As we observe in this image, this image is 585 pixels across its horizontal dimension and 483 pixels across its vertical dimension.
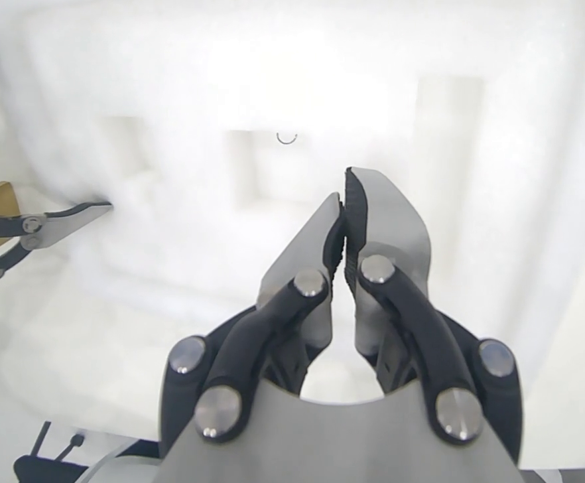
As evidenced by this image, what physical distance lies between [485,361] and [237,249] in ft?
0.661

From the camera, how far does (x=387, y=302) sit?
3.05 inches

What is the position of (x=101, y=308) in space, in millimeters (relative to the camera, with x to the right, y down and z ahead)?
(-175, 60, 328)

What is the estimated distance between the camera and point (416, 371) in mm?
69

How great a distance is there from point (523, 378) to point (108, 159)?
43.6cm

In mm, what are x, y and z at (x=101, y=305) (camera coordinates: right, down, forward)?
(-174, 58, 326)

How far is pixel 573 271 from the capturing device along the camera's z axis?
0.245m

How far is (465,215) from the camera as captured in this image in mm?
219

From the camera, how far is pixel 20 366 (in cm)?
38.9

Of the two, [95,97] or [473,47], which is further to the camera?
[95,97]

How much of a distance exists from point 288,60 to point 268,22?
0.023 metres

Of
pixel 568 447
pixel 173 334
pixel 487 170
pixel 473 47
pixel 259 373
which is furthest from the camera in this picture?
pixel 568 447

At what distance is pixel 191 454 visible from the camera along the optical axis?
0.063m

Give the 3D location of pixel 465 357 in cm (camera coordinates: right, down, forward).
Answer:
(4.1, 2.8, 7.3)

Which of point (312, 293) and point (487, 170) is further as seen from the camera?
point (487, 170)

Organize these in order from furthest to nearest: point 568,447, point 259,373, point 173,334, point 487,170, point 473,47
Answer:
1. point 568,447
2. point 173,334
3. point 487,170
4. point 473,47
5. point 259,373

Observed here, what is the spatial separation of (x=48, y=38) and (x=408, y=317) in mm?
256

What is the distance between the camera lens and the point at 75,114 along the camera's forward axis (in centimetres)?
21.1

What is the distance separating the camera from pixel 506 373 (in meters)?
0.066

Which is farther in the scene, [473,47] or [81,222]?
[81,222]

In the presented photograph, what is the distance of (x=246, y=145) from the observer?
0.688ft

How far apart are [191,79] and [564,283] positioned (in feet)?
1.119

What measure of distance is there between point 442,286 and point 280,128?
0.598ft
